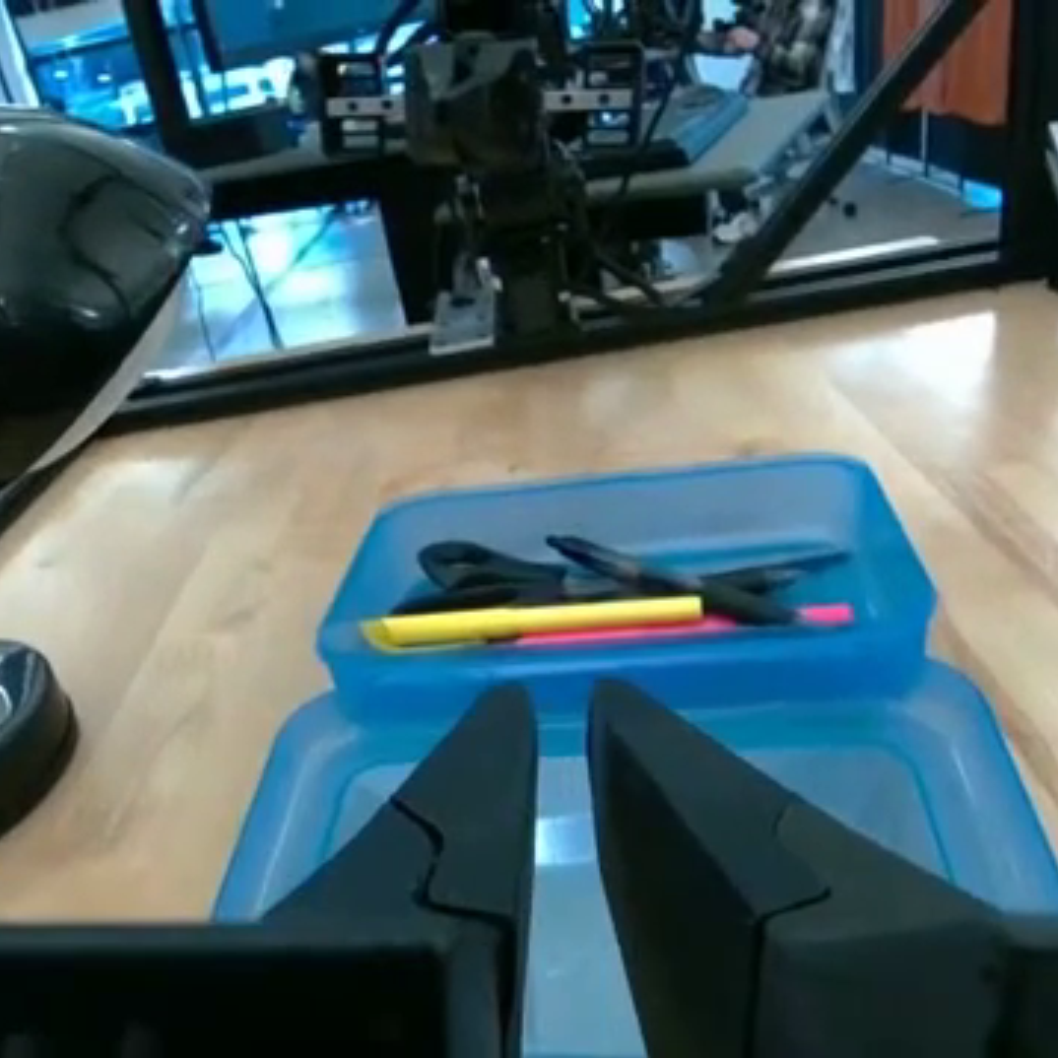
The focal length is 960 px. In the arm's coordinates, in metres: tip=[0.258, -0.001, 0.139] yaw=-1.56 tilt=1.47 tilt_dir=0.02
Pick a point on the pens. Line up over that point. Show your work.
Pens: pixel (607, 619)
Going straight down, the gripper lands: below the image
Gap right in the image: about 0.023 m
Gap up in the image: about 0.215 m
Image right, in the arm's axes = (cos(yaw), sin(yaw)) = (cos(-1.56), sin(-1.56)) = (0.011, -1.000)
Image up, in the arm's axes = (-sin(yaw), cos(yaw)) = (1.000, 0.011)
Move = gap right * image right + gap up * image up = 0.023 * (0.011, -1.000) + 0.215 * (1.000, 0.011) = (0.215, -0.021) m
Target = tip + move = (0.258, -0.001) + (0.215, -0.021) = (0.473, -0.022) m
Length of the move = sqrt(0.215^2 + (-0.021)^2) = 0.216 m
Already lined up (within 0.02 m)? 0.216 >= 0.02, so no
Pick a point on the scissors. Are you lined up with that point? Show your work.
Scissors: pixel (515, 577)
Going straight down, the gripper lands: below the image
Gap right in the image: about -0.009 m
Gap up in the image: about 0.274 m
Image right, in the arm's axes = (cos(yaw), sin(yaw)) = (cos(-1.56), sin(-1.56)) = (0.011, -1.000)
Image up, in the arm's axes = (-sin(yaw), cos(yaw)) = (1.000, 0.011)
Move = gap right * image right + gap up * image up = -0.009 * (0.011, -1.000) + 0.274 * (1.000, 0.011) = (0.274, 0.012) m
Target = tip + move = (0.258, -0.001) + (0.274, 0.012) = (0.532, 0.011) m
Length of the move = sqrt(0.274^2 + 0.012^2) = 0.274 m
Lined up (within 0.02 m)? 0.274 >= 0.02, so no
